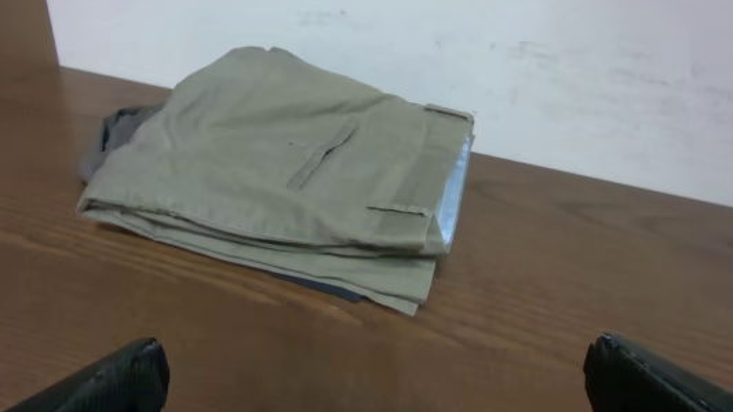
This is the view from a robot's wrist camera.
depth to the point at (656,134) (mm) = 544
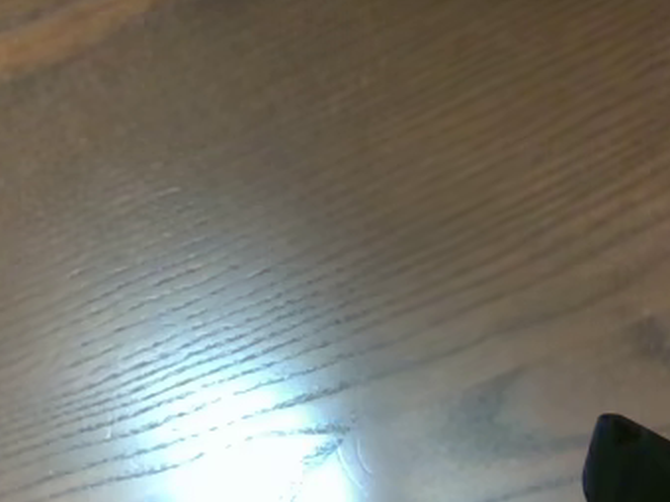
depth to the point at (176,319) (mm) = 251
